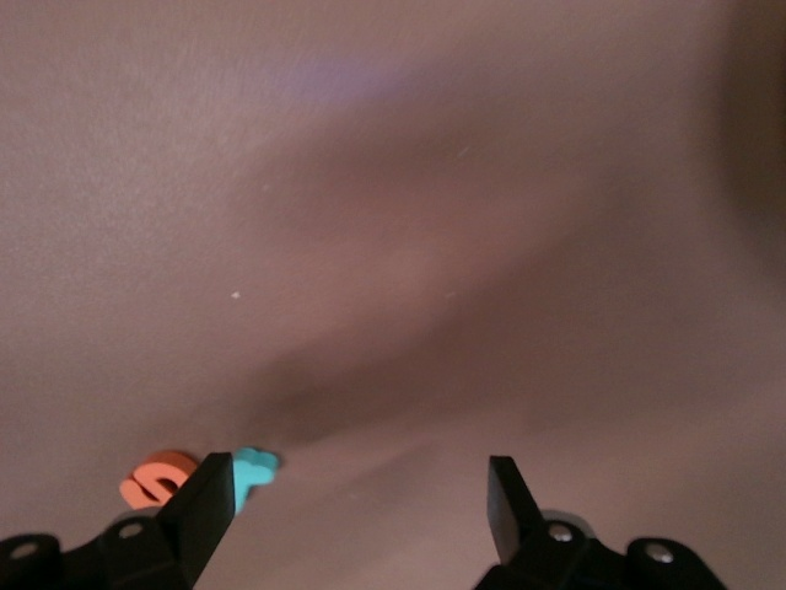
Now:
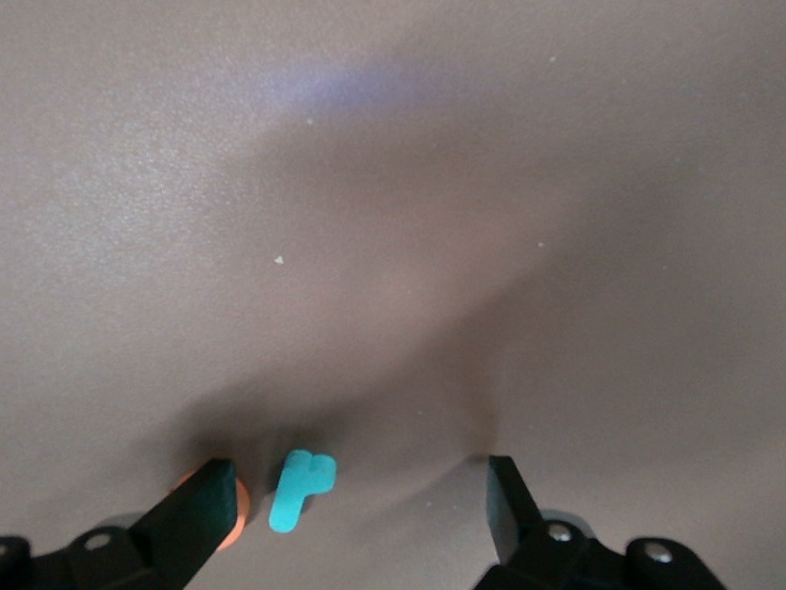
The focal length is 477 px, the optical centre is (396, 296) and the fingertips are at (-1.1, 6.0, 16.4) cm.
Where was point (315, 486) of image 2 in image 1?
[258, 478]
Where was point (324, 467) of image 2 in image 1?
[266, 463]
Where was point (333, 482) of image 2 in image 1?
[274, 474]
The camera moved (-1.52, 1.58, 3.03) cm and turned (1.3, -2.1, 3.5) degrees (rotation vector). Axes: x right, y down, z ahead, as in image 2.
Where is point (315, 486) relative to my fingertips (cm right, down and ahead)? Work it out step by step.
Match in image 1: (258, 478)
Lens distortion: small
Corrected for the turn = (258, 478) rotated by (-1.3, 2.1, -3.5) degrees = (287, 496)
Parallax in x = 287 - 315 = -28 px
Pixels from centre = 287 - 396 = -109 px
Depth = (focal length * move right - pixels from centre * move ahead) / parallax = (477 * (-1.52) - (-109) * 3.03) / (-28) = (-725.04 - (-330.27)) / (-28) = -394.77 / (-28) = 14.1 cm
Right of the camera = (x - centre x) * depth / focal length = (315 - 396) * 14.1 / 477 = -2.4 cm
Down from the camera = (y - centre y) * depth / focal length = (486 - 296) * 14.1 / 477 = 5.6 cm
From the fingertips = (right, down, depth) - fingertips = (-2.4, 5.6, 14.1) - (-1.1, 6.0, 16.4) = (-1.3, -0.4, -2.3) cm
Between the fingers? yes
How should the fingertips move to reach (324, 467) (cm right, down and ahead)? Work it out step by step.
Match in image 1: (266, 463)
Lens distortion: small
Corrected for the turn = (266, 463) rotated by (-1.3, 2.1, -3.5) degrees = (294, 481)
Parallax in x = 294 - 324 = -30 px
Pixels from centre = 294 - 396 = -102 px
Depth = (focal length * move right - pixels from centre * move ahead) / parallax = (477 * (-1.52) - (-102) * 3.03) / (-30) = (-725.04 - (-309.06)) / (-30) = -415.98 / (-30) = 13.9 cm
Right of the camera = (x - centre x) * depth / focal length = (324 - 396) * 13.9 / 477 = -2.1 cm
Down from the camera = (y - centre y) * depth / focal length = (467 - 296) * 13.9 / 477 = 5.0 cm
From the fingertips = (right, down, depth) - fingertips = (-2.1, 5.0, 13.9) - (-1.1, 6.0, 16.4) = (-1.0, -1.0, -2.5) cm
Between the fingers? maybe
